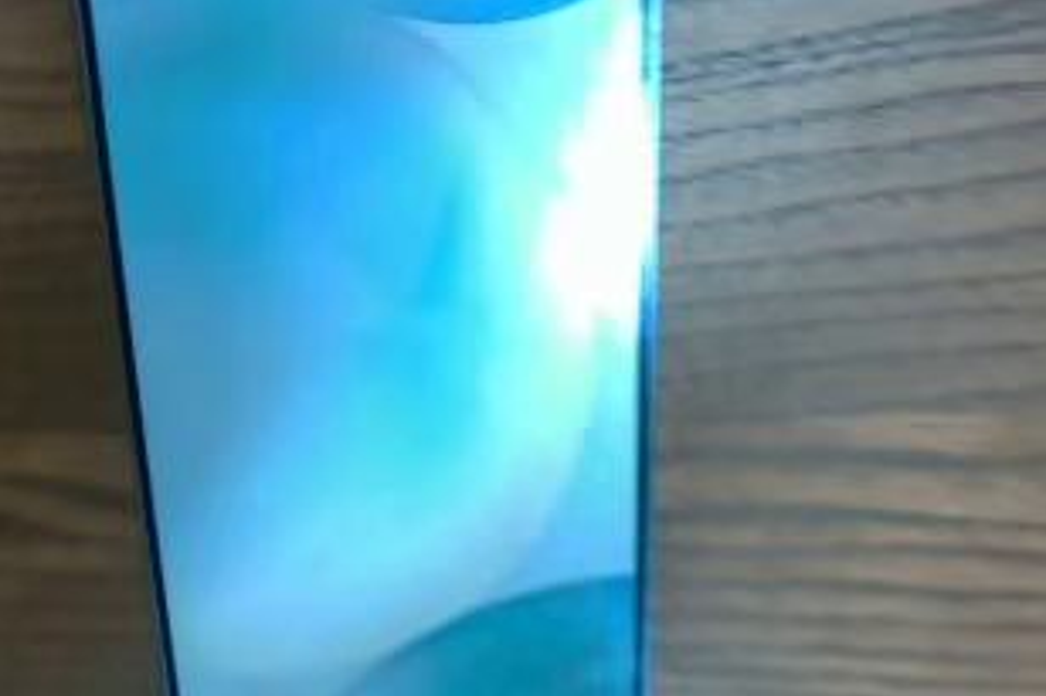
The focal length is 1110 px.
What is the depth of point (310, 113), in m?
0.148
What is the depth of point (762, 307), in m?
0.166
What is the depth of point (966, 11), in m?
0.154
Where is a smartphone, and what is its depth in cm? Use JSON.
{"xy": [375, 42], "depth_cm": 14.5}
